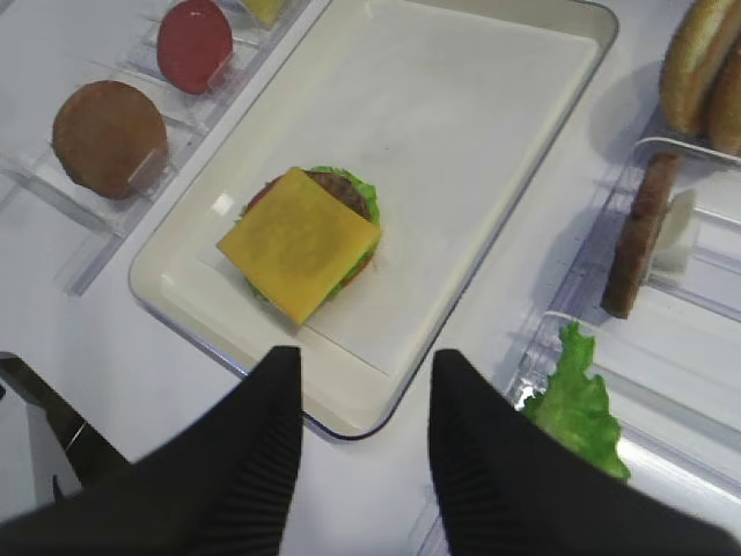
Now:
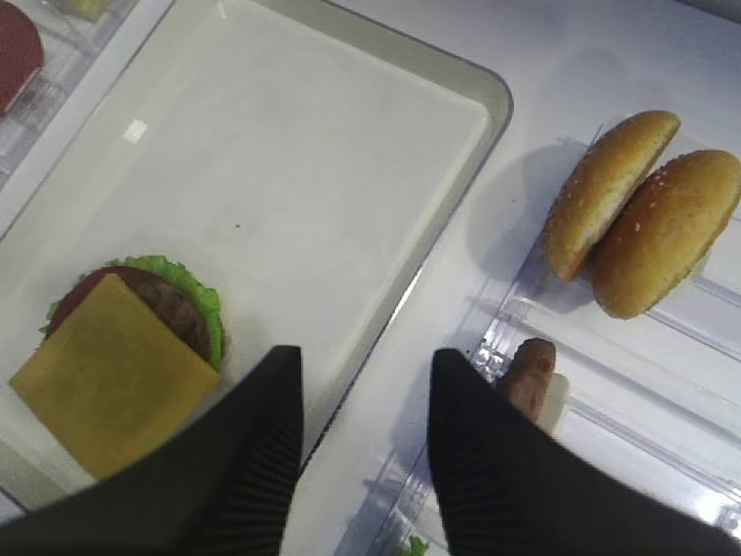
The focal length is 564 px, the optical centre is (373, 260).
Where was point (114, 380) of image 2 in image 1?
[297, 239]
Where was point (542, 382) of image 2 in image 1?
[672, 165]
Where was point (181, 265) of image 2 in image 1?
[344, 171]
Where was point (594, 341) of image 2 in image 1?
[716, 200]
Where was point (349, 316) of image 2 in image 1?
[484, 202]
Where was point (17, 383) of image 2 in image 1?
[223, 246]
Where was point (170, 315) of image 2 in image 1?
[341, 193]
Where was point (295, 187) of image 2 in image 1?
[433, 116]
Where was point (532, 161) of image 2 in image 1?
[641, 73]
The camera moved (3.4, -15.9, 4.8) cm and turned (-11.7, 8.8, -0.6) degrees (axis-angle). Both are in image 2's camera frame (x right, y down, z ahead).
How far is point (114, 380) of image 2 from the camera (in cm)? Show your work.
In image 1: (297, 239)
Lens distortion: small
Without the rotation = (297, 239) rotated by (11.7, -8.8, 0.6) degrees = (203, 117)
Shift in y = 117 − 380 = -263 px
Pixels from centre = 117 − 260 = -143 px
Depth = (focal length × move down − pixels from centre × move ahead) / shift = (564 × (-15.9) − (-143) × 4.8) / (-263) = (-8967.6 − (-686.4)) / (-263) = -8281.2 / (-263) = 31.5 cm
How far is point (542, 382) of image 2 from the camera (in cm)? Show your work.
In image 1: (672, 165)
Lens distortion: small
Without the rotation = (672, 165) rotated by (11.7, -8.8, 0.6) degrees = (583, 54)
Shift in y = 54 − 382 = -328 px
Pixels from centre = 54 − 260 = -206 px
Depth = (focal length × move down − pixels from centre × move ahead) / shift = (564 × (-15.9) − (-206) × 4.8) / (-328) = (-8967.6 − (-988.8)) / (-328) = -7978.8 / (-328) = 24.3 cm
